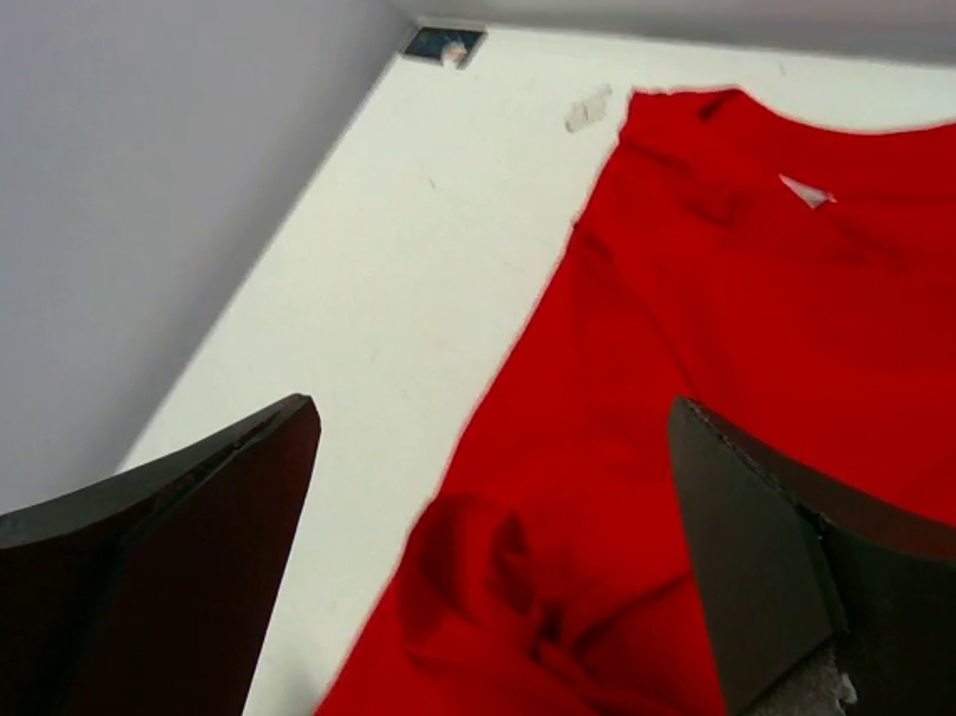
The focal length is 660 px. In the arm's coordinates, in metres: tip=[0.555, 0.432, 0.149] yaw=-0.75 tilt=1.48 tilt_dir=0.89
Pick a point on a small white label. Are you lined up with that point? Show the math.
Small white label: at (814, 196)
Where the gripper would land if it went straight down: (692, 531)
Offset right in the image ≈ 0.069 m
Offset up in the image ≈ 0.120 m
Image right, in the arm's axes = (cos(yaw), sin(yaw)) = (cos(-0.75), sin(-0.75)) = (0.732, -0.682)
Image up, in the arm's axes = (-sin(yaw), cos(yaw)) = (0.682, 0.732)
Move = offset right × image right + offset up × image up = 0.069 × (0.732, -0.682) + 0.120 × (0.682, 0.732) = (0.132, 0.041) m
Target = tip + move = (0.555, 0.432) + (0.132, 0.041) = (0.687, 0.473) m
Distance to move = √(0.132² + 0.041²) = 0.138 m
Lined up (within 0.02 m)? 0.138 ≥ 0.02, so no
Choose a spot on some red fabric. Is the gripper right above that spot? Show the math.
Red fabric: at (871, 330)
Where the gripper would land if it went straight down: (692, 531)
Offset right in the image ≈ 0.073 m
Offset up in the image ≈ 0.053 m
Image right, in the arm's axes = (cos(yaw), sin(yaw)) = (cos(-0.75), sin(-0.75)) = (0.732, -0.682)
Image up, in the arm's axes = (-sin(yaw), cos(yaw)) = (0.682, 0.732)
Move = offset right × image right + offset up × image up = 0.073 × (0.732, -0.682) + 0.053 × (0.682, 0.732) = (0.090, -0.011) m
Target = tip + move = (0.555, 0.432) + (0.090, -0.011) = (0.645, 0.421) m
Distance to move = √(0.090² + (-0.011)²) = 0.091 m
Lined up (within 0.02 m)? 0.091 ≥ 0.02, so no
